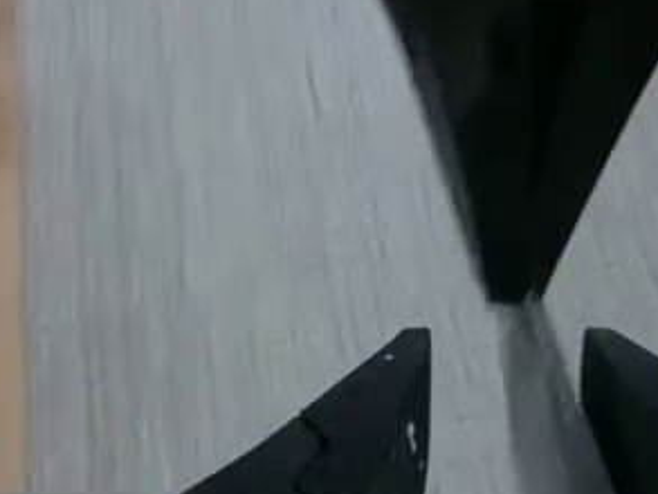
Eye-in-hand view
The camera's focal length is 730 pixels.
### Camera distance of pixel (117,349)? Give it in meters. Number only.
0.281

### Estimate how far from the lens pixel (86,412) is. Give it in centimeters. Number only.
27.4

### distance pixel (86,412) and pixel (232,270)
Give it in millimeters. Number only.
71

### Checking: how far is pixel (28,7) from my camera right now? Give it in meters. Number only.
0.346

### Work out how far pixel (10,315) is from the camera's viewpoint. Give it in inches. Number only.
11.6

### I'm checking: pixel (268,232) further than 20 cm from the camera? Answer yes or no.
yes

